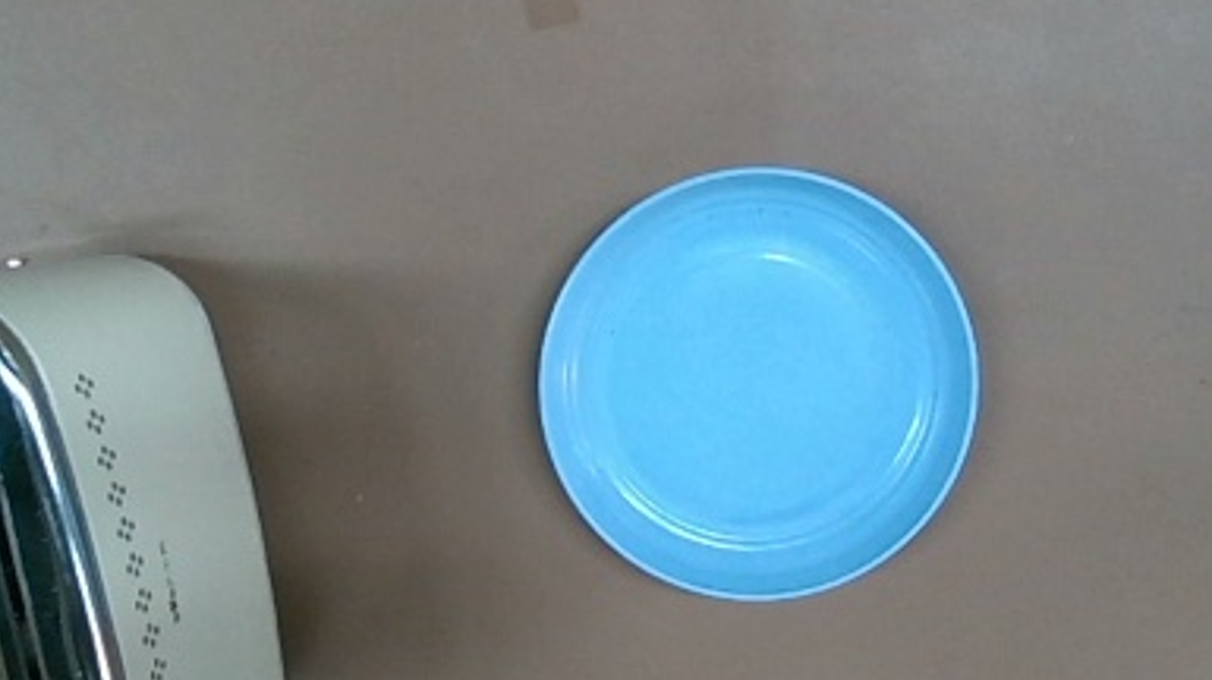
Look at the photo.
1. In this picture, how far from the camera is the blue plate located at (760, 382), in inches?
The range from the camera to the blue plate located at (760, 382) is 22.4 inches.
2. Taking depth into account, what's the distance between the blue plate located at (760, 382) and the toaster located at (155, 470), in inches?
The vector from the blue plate located at (760, 382) to the toaster located at (155, 470) has a length of 10.4 inches.
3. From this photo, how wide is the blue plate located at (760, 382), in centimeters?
The real width of the blue plate located at (760, 382) is roughly 20.1 centimeters.
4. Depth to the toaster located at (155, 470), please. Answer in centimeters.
The estimated depth of the toaster located at (155, 470) from the camera is 45.9 centimeters.
